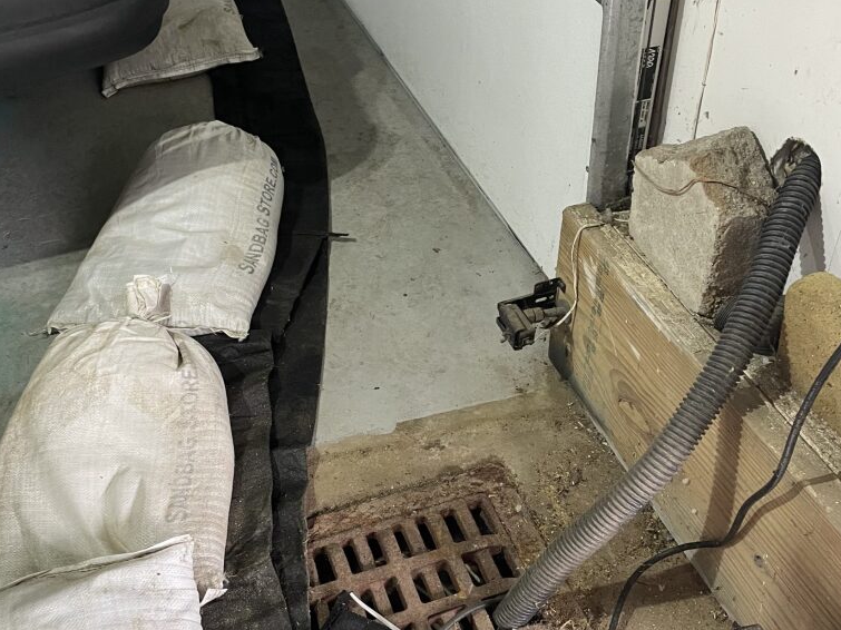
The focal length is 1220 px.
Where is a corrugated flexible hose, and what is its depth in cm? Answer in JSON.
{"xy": [694, 402], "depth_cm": 124.4}
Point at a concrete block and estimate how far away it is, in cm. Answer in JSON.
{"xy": [702, 214], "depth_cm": 134.3}
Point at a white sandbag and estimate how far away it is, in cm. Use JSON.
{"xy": [109, 458], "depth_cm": 149.5}
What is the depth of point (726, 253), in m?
1.35
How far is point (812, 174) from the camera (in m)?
1.27
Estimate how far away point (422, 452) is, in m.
1.66
